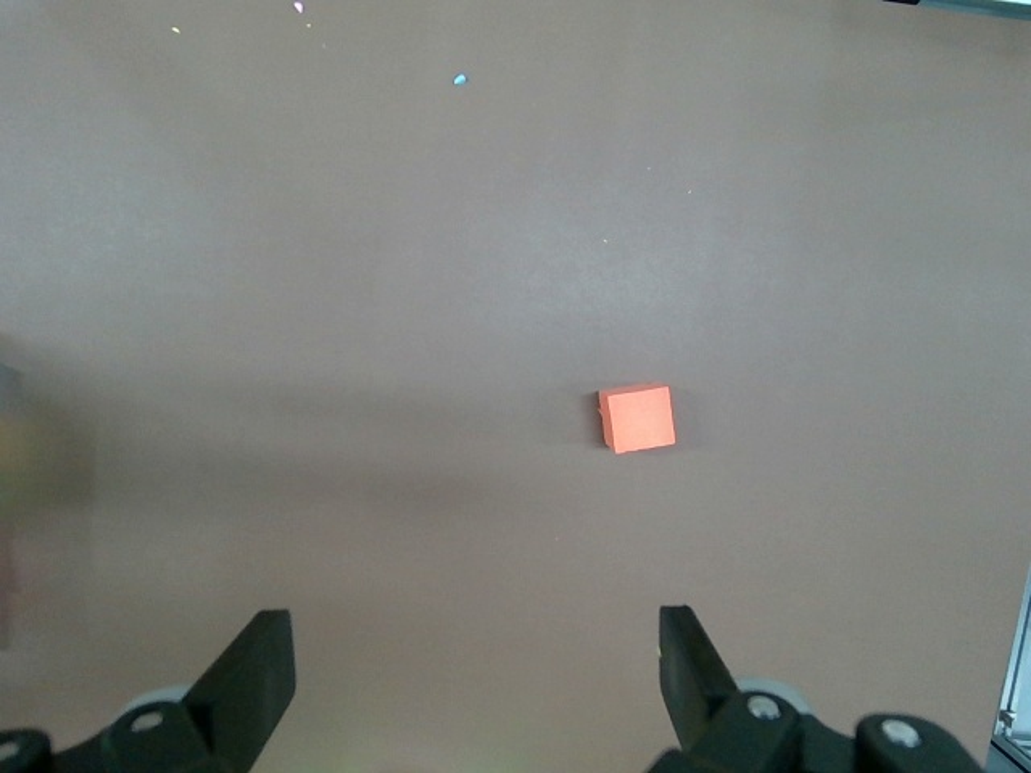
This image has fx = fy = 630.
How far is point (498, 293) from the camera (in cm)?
66.4
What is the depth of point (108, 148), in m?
0.635
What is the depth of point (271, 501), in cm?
67.9
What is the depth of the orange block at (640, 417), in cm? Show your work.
Real span ≈ 7.1 cm
Opposite edges: (601, 422), (672, 414)
Span in pixels = √((672 - 601)² + (422 - 414)²) = 71 px
Distance from the camera = focal length · real span / span in pixels = 630 · 7.1 / 71 = 63.0 cm
